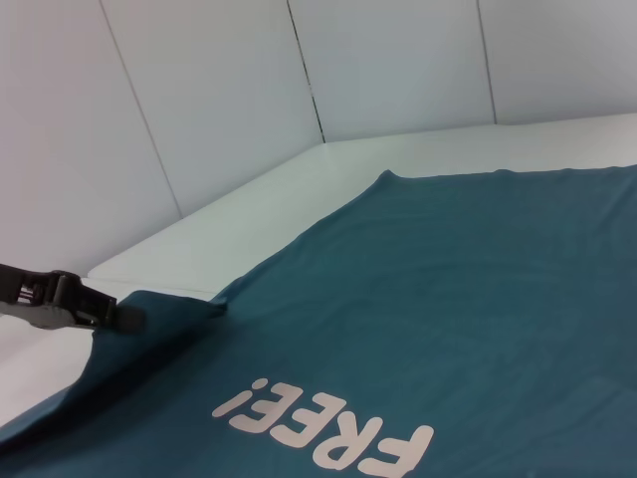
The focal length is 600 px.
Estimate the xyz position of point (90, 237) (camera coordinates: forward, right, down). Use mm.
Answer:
(941, -363, -6)

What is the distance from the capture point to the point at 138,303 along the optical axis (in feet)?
1.679

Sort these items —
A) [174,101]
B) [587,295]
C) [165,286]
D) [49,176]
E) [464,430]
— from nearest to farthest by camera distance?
[464,430] < [587,295] < [165,286] < [49,176] < [174,101]

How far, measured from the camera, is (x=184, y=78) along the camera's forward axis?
104.2 cm

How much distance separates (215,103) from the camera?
1.091 metres

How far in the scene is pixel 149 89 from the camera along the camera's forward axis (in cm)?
99.8

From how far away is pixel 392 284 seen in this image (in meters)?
0.588

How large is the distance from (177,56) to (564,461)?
2.972ft

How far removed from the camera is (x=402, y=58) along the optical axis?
3.507ft

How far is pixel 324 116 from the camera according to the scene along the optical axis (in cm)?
125.5

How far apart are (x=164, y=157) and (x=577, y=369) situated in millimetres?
801

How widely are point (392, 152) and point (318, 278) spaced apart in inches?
18.54

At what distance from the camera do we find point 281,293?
0.640 meters

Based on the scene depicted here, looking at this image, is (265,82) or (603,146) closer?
(603,146)

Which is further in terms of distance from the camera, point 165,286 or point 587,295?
point 165,286

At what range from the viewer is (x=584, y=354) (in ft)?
1.345

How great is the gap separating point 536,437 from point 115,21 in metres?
0.872

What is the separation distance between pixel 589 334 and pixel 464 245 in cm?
21.1

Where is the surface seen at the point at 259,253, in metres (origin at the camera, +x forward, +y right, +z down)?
(0.780, -0.084, 0.016)

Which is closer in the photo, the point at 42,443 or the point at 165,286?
the point at 42,443

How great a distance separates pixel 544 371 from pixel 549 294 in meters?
0.107

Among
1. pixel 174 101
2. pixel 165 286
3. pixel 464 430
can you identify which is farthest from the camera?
pixel 174 101

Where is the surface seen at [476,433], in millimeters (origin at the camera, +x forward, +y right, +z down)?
(365, 91, 116)
